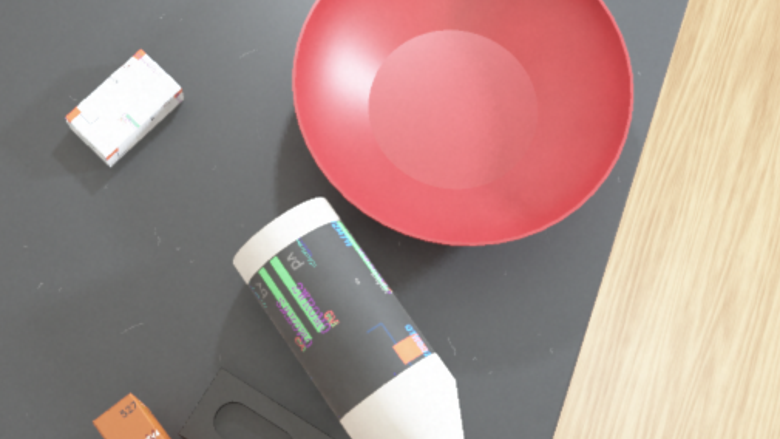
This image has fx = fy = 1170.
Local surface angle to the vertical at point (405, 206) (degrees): 52 degrees
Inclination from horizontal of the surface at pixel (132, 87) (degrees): 0 degrees
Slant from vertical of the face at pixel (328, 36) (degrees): 43 degrees
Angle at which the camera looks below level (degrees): 74 degrees
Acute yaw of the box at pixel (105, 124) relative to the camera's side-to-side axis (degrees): 47 degrees
